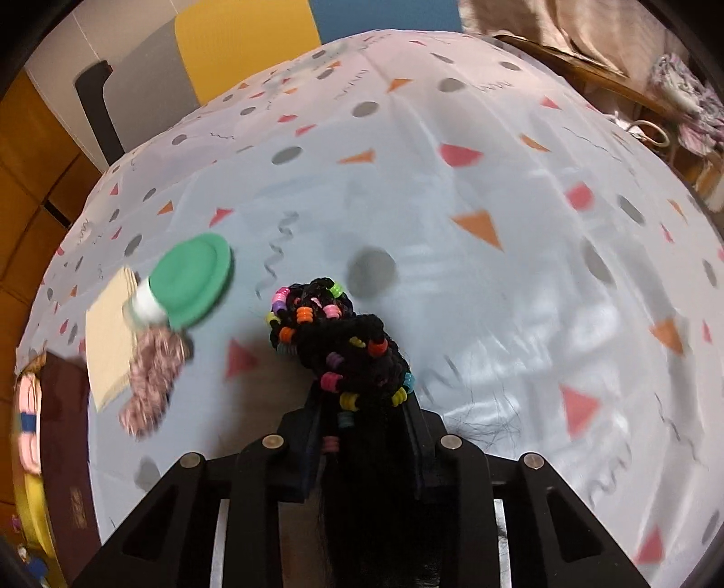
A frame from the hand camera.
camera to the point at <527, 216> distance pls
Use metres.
0.142 metres
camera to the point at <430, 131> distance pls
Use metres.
0.192 metres
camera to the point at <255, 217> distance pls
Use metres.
0.196 metres
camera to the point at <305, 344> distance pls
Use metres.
0.112 metres
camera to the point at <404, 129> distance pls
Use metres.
0.204 metres
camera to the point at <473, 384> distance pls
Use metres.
0.120 metres
